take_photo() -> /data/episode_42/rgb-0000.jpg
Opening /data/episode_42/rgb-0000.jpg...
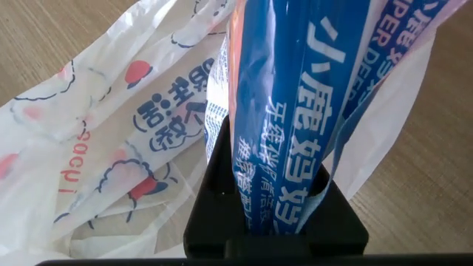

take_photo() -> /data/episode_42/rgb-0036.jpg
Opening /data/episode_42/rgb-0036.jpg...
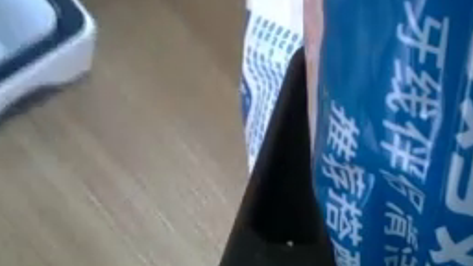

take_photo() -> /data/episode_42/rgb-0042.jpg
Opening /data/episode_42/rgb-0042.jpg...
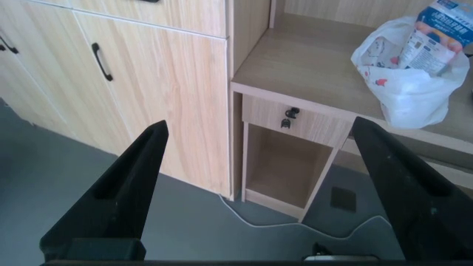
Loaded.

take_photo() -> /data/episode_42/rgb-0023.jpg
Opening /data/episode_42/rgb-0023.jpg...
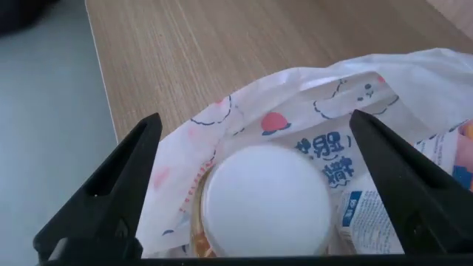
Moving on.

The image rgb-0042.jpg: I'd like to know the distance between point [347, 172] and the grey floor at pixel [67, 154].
About 143.4 centimetres.
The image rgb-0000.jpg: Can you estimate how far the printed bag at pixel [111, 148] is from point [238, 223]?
I get 19.4 centimetres.
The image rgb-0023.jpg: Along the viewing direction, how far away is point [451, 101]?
The camera is 19.5 centimetres from point [451, 101].
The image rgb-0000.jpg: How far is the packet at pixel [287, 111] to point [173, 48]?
Just about 19.4 centimetres.
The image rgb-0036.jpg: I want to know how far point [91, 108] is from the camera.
It's roughly 41.7 centimetres from the lens.
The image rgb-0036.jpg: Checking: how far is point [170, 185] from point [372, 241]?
Somewhere around 35.9 centimetres.
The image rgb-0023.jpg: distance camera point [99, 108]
About 107.3 centimetres.
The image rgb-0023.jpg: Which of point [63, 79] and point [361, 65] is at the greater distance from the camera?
Point [63, 79], I'd say.
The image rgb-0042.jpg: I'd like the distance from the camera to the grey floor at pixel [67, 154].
The camera is 126.0 centimetres from the grey floor at pixel [67, 154].
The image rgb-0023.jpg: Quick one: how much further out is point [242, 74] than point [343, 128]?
5.8 centimetres, approximately.
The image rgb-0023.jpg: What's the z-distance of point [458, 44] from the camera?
Close to 30.5 centimetres.
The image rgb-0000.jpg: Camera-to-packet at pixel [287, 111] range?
5.3 centimetres, roughly.
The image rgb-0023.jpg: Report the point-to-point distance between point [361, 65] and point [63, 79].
It comes to 134.0 centimetres.
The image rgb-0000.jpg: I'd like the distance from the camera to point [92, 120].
Around 21.3 centimetres.
